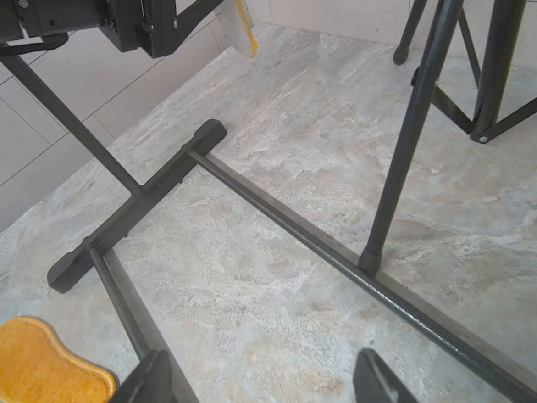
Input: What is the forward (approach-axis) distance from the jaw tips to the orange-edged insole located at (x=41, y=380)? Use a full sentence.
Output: The remaining forward travel before the fingers are even with the orange-edged insole located at (x=41, y=380) is 15.4 centimeters.
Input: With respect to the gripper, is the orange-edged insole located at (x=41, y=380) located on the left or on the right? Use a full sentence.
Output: Aligning the TCP with the orange-edged insole located at (x=41, y=380) requires a shift to the left.
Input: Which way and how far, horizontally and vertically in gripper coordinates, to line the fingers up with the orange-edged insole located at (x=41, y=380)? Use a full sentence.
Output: Aligning the claw with the orange-edged insole located at (x=41, y=380) in the tool frame takes 24.6 centimeters left and 24.8 centimeters down.
